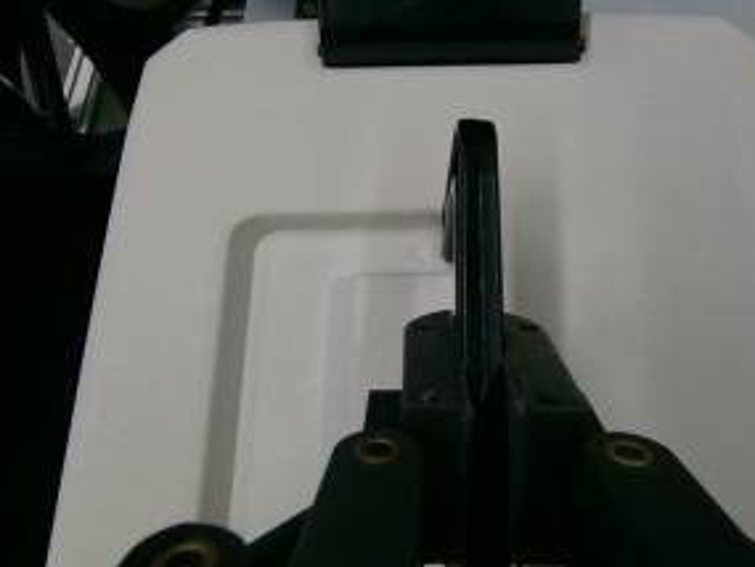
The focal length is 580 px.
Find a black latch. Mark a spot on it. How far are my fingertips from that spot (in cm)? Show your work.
Where the fingertips would meet: at (457, 348), depth ≈ 11.2 cm
Black latch: at (380, 30), depth ≈ 16.4 cm
Forward = object depth − fingertip depth = 16.4 − 11.2 = 5.2 cm
Right of the fingertips ≈ -1.8 cm
Down from the fingertips ≈ -8.8 cm
Straight-line distance = √(forward² + right² + down²) = √(5.2² + (-1.8)² + (-8.8)²) = 10.4 cm
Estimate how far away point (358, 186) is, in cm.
15.7
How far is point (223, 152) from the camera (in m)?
0.164
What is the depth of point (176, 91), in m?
0.172
